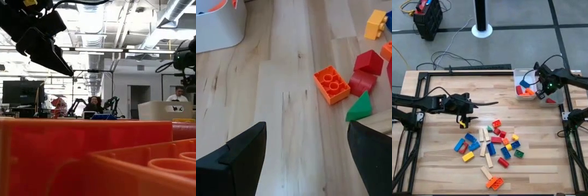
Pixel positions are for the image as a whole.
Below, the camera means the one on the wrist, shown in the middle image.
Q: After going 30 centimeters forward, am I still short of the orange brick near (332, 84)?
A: nope
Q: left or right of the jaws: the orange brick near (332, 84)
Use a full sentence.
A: Measured against the claw, the orange brick near (332, 84) lies right.
